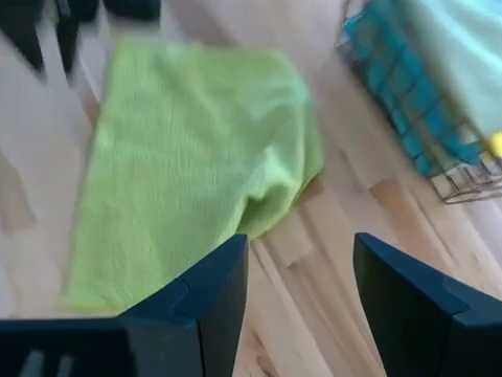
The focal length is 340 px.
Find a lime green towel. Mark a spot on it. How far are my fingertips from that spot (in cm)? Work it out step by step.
Where the fingertips would meet: pixel (306, 247), depth ≈ 10.9 cm
Lime green towel: pixel (207, 158), depth ≈ 36.6 cm
Ahead = object depth - fingertip depth = 36.6 - 10.9 = 25.7 cm
Right of the fingertips ≈ -8.2 cm
Down from the fingertips ≈ -5.2 cm
Distance = sqrt(ahead^2 + right^2 + down^2) = sqrt(25.7^2 + (-8.2)^2 + (-5.2)^2) = 27.5 cm
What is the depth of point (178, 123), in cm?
37.4
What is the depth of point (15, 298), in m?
0.30
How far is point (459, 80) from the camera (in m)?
0.29
